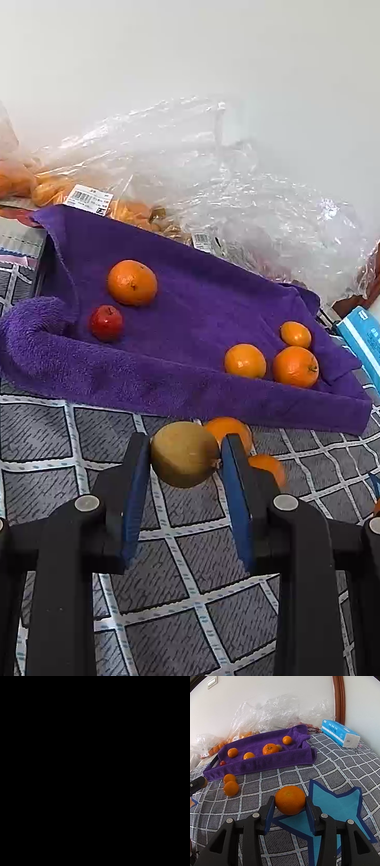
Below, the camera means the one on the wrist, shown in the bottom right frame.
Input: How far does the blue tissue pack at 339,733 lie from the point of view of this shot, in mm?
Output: About 238 millimeters.
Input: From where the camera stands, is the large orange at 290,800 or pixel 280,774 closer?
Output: The large orange at 290,800.
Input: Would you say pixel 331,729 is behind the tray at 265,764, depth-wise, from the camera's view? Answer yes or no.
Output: Yes.
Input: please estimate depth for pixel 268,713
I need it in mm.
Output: About 345 millimeters.
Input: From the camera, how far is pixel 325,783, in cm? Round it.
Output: About 16 centimeters.
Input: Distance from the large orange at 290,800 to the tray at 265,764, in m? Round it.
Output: About 0.13 meters.
